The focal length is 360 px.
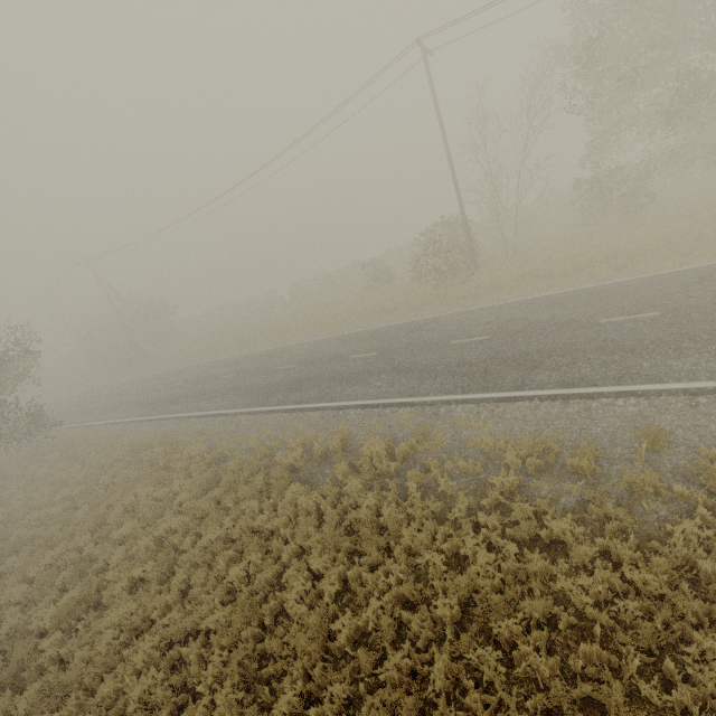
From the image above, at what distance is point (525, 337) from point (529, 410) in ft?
12.5

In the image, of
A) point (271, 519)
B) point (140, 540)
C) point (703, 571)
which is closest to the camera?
point (703, 571)

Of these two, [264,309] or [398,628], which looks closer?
[398,628]

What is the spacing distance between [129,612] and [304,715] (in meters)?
5.35

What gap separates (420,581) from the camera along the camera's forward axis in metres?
6.89

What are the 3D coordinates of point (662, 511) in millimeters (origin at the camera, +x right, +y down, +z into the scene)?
(5269, 2659, 6188)

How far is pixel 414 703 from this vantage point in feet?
16.8

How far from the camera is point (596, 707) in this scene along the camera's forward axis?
4.59 metres

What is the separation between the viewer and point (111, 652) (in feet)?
24.9

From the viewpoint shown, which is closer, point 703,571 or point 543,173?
point 703,571

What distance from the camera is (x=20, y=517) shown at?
1551 cm

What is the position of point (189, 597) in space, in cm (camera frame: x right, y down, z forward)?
(-398, 567, 846)

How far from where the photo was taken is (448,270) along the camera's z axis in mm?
20516

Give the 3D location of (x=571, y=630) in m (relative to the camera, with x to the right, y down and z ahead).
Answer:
(3.20, 4.08, 5.37)

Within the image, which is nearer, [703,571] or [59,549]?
[703,571]

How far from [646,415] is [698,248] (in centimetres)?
1073

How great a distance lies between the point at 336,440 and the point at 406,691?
20.7ft

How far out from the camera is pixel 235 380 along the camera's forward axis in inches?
814

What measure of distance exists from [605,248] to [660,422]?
12.2m

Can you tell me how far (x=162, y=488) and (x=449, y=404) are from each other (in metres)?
10.9

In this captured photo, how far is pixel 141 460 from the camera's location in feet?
54.4

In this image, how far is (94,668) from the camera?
7551mm

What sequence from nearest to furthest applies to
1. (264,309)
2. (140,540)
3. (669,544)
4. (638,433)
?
(669,544)
(638,433)
(140,540)
(264,309)
